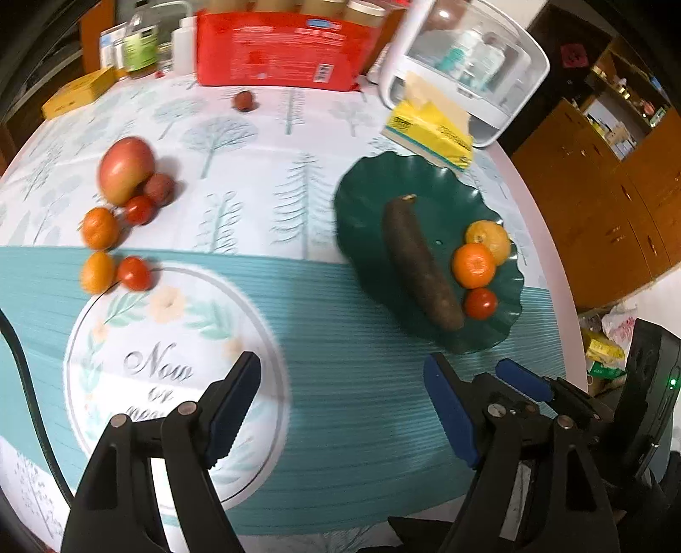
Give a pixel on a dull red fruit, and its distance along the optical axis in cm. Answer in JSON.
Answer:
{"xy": [158, 188], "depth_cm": 18.2}

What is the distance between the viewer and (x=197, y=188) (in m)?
0.221

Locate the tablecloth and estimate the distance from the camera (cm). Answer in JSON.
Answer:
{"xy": [340, 383], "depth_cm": 19.1}

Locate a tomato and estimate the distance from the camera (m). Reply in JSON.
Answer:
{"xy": [138, 210], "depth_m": 0.175}

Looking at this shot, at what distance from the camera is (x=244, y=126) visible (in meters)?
0.274

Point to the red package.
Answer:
[277,55]

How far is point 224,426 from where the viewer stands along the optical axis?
0.238ft

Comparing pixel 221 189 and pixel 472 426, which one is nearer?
pixel 472 426

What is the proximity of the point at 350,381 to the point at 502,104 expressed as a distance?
526mm

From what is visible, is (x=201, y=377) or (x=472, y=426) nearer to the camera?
(x=472, y=426)

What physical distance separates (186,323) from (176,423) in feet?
0.425

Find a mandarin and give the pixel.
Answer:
(100, 228)

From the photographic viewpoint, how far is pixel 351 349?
0.668 feet

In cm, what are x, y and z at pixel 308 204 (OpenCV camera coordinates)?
(-3.0, -8.3, 24.8)

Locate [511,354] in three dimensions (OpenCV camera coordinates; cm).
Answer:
(20.1, 7.6, 25.0)

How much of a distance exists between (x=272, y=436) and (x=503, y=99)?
597 millimetres

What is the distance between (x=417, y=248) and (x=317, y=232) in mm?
92

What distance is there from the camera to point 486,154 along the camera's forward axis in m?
0.441

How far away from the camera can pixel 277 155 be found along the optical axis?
0.870 feet

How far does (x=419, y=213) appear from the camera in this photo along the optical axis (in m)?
0.278

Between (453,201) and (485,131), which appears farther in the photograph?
(485,131)

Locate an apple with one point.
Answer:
(126, 169)

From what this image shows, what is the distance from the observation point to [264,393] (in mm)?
172
